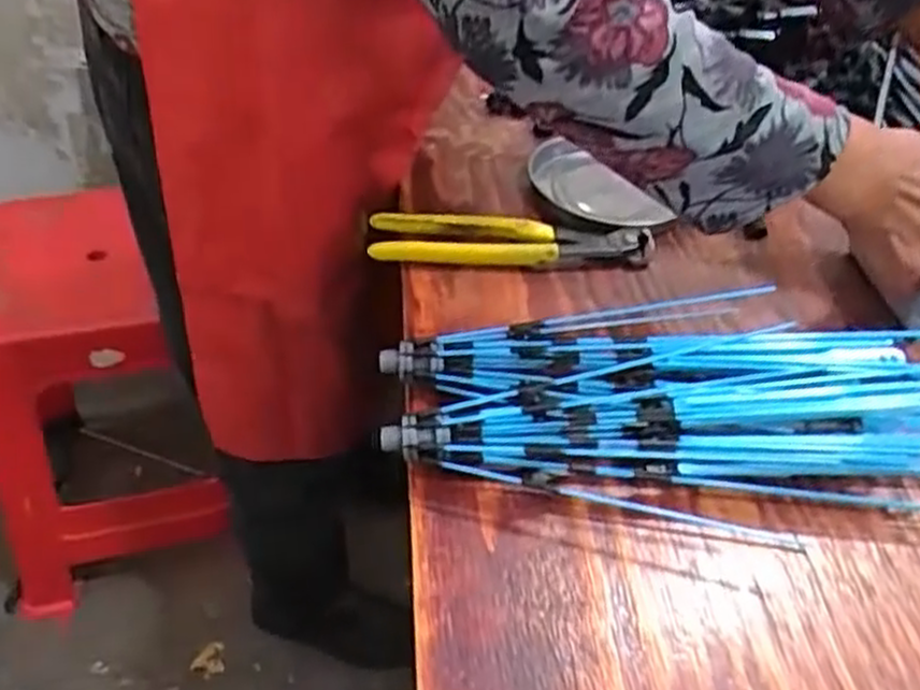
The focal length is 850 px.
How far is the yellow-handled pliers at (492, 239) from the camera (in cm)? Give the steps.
Edge pixels: (371, 243), (653, 250)
Physical span across the line of sight ≈ 20.2 cm
Span in pixels = √((653 - 371)² + (250 - 243)²) = 282 px
Distance from the camera = focal length × physical span / span in pixels = 850 × 20.2 / 282 = 60.9 cm
